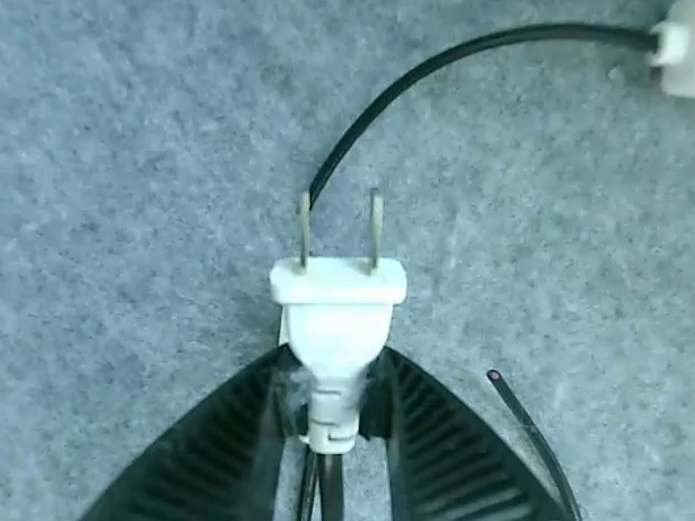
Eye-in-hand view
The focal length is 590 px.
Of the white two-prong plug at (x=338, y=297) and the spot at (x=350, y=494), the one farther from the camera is the spot at (x=350, y=494).
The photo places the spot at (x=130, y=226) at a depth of 18.9 centimetres.
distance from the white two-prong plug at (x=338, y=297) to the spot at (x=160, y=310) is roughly 9.1 centimetres
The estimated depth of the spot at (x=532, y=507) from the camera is 8.4 centimetres.
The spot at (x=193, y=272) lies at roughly 19.3 centimetres from the camera.
